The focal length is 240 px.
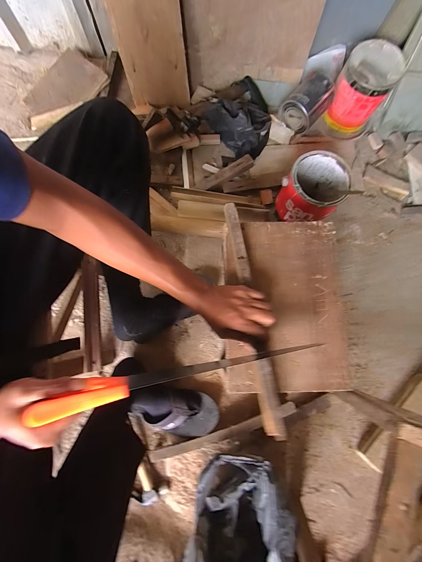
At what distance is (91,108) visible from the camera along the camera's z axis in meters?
0.387

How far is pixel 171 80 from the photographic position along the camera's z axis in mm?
716

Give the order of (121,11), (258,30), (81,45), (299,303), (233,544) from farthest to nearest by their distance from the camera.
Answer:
1. (81,45)
2. (258,30)
3. (121,11)
4. (233,544)
5. (299,303)

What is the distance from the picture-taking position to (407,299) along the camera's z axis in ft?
2.250

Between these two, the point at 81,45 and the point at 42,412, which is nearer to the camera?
the point at 42,412

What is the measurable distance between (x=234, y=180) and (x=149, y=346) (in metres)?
0.540

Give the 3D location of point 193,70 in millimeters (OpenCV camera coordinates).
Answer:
(-54, -659, 747)

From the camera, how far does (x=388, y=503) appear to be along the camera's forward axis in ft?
0.939

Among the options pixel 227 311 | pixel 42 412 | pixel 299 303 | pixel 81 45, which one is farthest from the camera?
pixel 81 45

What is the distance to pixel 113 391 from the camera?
287mm

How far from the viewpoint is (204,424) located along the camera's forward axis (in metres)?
0.569

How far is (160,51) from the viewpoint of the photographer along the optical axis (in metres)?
0.655

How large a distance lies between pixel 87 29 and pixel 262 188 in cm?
77.4

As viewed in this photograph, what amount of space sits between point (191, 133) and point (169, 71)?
18.2 centimetres

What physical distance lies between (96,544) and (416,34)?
1.330m

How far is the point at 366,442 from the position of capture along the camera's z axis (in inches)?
23.03

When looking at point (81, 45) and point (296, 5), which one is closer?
point (296, 5)

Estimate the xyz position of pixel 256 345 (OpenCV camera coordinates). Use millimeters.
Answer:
(77, 110, 404)

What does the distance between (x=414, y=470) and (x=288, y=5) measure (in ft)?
3.244

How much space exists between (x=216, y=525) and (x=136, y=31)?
1208 mm

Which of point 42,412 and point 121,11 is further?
point 121,11

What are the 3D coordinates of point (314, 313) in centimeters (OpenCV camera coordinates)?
(19.4, 6.1, 45.0)

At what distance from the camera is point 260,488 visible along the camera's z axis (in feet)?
1.636
